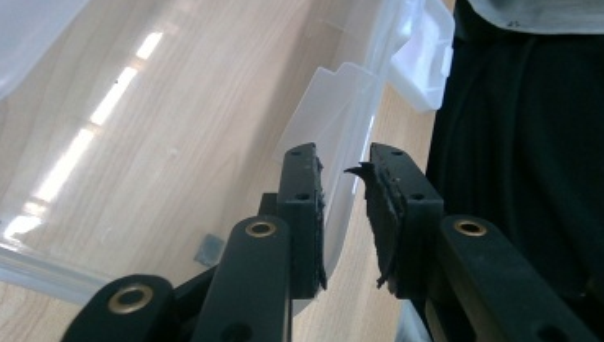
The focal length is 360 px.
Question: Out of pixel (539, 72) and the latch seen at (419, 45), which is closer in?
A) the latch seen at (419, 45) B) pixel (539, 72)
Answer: A

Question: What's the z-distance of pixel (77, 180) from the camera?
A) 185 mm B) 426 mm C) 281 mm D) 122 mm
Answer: A

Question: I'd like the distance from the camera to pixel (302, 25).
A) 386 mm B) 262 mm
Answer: B

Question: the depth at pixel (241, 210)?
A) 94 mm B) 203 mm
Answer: B

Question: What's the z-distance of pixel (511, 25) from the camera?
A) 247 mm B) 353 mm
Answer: B

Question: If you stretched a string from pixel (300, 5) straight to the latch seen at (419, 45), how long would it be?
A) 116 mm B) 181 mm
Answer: A

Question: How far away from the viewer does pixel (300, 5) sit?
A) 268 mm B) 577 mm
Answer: A

